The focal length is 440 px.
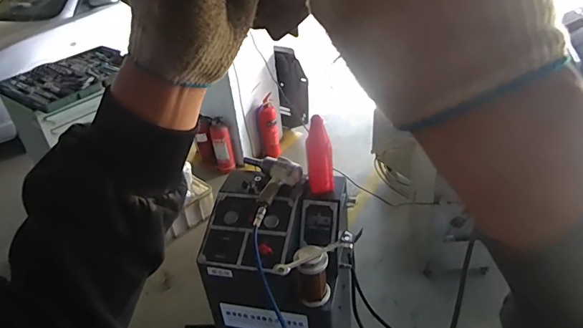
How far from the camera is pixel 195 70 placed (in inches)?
11.43

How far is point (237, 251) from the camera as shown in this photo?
1.354 metres

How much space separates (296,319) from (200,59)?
4.003 feet

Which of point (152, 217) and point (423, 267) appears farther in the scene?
point (423, 267)

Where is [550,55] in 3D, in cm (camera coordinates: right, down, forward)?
(9.6, -4.0, 16.2)

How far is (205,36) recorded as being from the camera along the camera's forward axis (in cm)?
26.7

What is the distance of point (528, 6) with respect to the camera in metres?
0.156

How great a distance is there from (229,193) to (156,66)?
1.204 meters

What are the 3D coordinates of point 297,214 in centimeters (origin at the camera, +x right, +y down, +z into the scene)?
(1.9, 16.0, 138.1)

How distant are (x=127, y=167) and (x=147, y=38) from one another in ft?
0.334

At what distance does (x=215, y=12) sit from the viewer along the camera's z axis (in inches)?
10.41

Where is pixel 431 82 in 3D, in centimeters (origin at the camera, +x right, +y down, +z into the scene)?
(5.0, -2.9, 15.6)

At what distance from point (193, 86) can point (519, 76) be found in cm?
21.8

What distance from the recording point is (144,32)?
0.886 ft

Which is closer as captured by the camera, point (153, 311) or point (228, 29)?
point (228, 29)

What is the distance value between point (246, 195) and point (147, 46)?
1.182 metres

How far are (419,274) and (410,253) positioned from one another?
137 mm

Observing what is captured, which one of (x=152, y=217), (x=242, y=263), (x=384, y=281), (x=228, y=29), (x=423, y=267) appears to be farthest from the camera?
(x=384, y=281)

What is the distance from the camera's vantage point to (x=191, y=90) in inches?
12.53

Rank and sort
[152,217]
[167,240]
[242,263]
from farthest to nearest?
[167,240] → [242,263] → [152,217]

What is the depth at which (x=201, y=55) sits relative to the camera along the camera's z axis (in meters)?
0.278

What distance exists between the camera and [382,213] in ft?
8.248

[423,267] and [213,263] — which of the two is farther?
[423,267]
